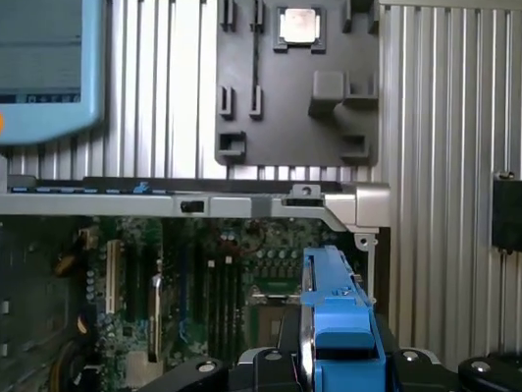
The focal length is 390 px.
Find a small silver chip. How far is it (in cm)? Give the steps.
Pixel: (299, 25)
Edges: (280, 27), (319, 27)
Span in pixels = 319 - 280 = 39 px
Actual span ≈ 4.9 cm
Depth = focal length × actual span / span in pixels = 390 × 4.9 / 39 = 49.0 cm
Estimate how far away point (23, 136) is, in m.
0.44
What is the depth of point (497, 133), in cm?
50.4
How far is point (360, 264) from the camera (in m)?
0.45
